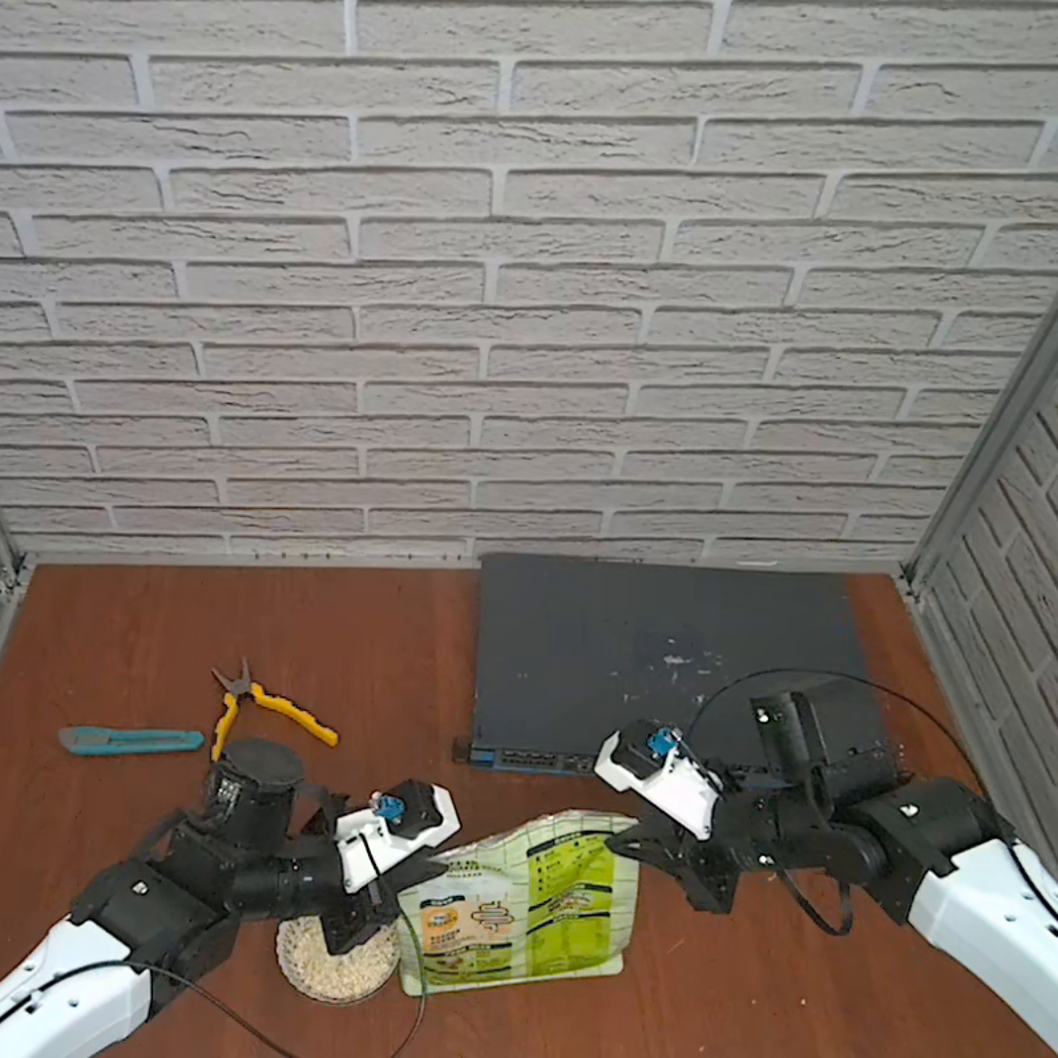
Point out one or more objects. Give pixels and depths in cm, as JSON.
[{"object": "teal handled tool", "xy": [79, 740], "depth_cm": 104.7}]
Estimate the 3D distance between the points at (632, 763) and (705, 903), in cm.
12.0
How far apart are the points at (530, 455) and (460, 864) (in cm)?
57.1
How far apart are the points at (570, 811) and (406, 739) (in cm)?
32.9
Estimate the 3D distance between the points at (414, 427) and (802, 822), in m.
0.657
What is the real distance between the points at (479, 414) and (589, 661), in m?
0.310
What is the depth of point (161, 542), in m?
1.245
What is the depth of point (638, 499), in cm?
119.3
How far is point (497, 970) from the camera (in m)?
0.839
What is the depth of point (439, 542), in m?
1.243
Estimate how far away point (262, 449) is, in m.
1.141
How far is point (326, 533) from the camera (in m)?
1.233
